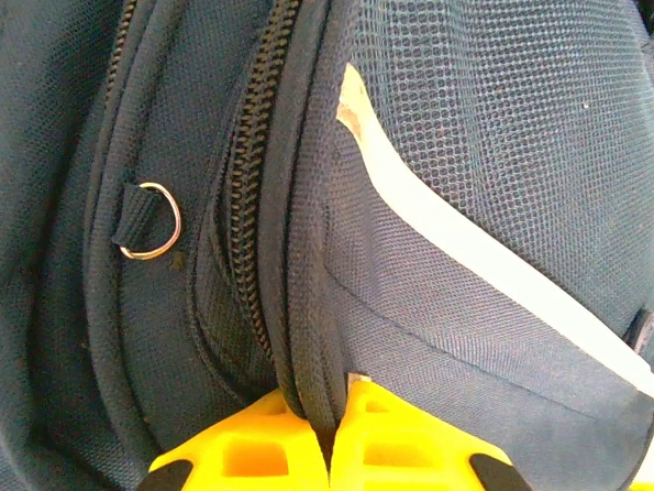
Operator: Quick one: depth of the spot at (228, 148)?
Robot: 7.6 cm
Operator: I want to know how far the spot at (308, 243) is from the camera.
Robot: 7.5 cm
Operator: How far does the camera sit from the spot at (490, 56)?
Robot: 9.9 cm
